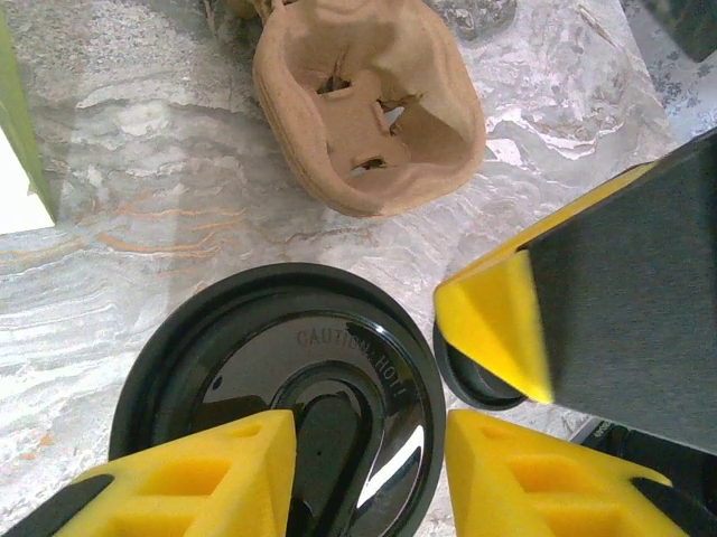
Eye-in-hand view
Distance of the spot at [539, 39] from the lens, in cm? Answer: 35.5 cm.
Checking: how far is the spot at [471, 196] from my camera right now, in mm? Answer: 297 mm.
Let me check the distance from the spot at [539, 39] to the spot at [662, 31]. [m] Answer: 0.217 m.
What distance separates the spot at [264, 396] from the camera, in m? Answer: 0.103 m.
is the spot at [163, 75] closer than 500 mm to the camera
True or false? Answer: True.
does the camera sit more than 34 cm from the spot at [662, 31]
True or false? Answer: True.
